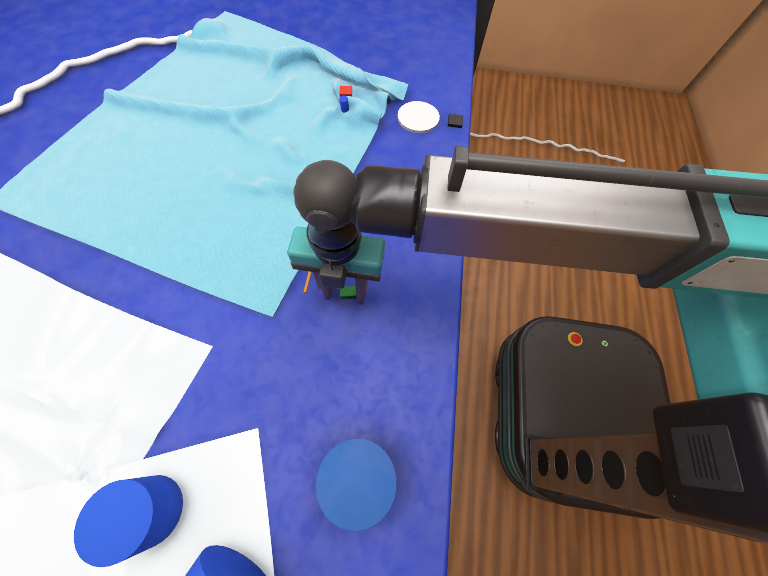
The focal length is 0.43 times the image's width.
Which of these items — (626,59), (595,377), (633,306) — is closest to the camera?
(595,377)

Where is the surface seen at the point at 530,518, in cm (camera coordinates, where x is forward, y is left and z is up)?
(115.9, -49.3, -77.5)

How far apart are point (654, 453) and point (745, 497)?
0.161 metres

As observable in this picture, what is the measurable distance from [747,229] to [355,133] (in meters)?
0.698

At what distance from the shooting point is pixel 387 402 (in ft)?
1.828

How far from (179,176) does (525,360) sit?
1.073 metres

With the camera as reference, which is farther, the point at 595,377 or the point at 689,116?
the point at 689,116

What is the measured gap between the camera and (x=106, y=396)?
544 millimetres

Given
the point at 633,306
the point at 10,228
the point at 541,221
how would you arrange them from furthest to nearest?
the point at 633,306 → the point at 10,228 → the point at 541,221

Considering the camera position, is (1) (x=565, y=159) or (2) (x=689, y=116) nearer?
(1) (x=565, y=159)

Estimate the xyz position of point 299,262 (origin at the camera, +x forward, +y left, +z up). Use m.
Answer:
(0.480, 0.118, 0.036)

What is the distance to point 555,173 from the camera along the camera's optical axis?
30.2cm

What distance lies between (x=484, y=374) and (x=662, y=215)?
111.7cm

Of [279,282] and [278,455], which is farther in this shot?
[279,282]

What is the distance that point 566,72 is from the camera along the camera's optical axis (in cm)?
209.6

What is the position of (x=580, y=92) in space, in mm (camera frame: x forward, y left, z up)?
(2081, -1187, 1181)

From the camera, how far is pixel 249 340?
0.591 m

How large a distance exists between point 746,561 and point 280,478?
1602 mm

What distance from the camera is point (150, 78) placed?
851 millimetres

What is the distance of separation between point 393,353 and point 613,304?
134.0cm

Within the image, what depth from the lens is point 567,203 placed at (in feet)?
1.077

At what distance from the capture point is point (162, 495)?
17.54 inches

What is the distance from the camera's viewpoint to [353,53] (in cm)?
92.7
